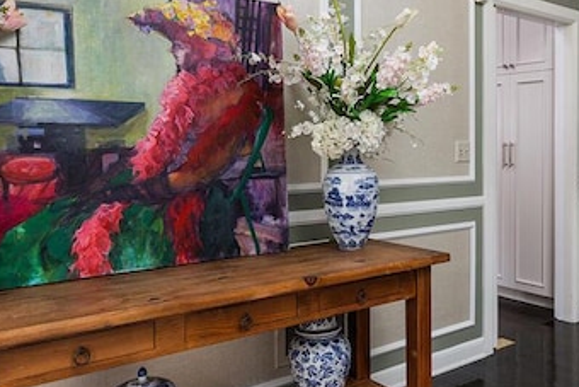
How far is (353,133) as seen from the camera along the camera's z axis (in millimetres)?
2131

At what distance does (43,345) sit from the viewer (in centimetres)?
155

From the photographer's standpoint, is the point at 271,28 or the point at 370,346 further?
the point at 370,346

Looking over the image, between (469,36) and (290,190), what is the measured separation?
146 cm

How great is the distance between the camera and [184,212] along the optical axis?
85.8 inches

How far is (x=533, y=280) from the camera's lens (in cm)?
424

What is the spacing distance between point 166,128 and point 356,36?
103 cm

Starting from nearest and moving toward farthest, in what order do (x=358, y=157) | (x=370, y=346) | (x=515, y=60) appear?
1. (x=358, y=157)
2. (x=370, y=346)
3. (x=515, y=60)

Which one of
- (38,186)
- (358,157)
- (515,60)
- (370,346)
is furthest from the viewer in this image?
(515,60)

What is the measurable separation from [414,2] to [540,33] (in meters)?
1.74

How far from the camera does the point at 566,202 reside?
3814 mm

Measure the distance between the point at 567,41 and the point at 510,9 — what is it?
2.46 ft

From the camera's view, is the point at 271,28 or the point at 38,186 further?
the point at 271,28

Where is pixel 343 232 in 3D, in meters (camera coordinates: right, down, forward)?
(0.22, 0.16, 2.28)

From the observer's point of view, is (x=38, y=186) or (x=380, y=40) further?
(x=380, y=40)

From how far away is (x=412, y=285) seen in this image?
2223 millimetres

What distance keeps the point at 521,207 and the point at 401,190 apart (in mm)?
1909

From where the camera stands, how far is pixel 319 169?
260 cm

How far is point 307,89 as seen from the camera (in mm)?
2331

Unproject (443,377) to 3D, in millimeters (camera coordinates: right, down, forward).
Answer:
(856, 1011, 3092)

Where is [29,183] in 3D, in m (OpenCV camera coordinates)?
(-0.80, -0.04, 1.94)

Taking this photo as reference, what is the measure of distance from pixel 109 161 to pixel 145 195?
17cm

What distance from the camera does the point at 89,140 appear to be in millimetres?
2025
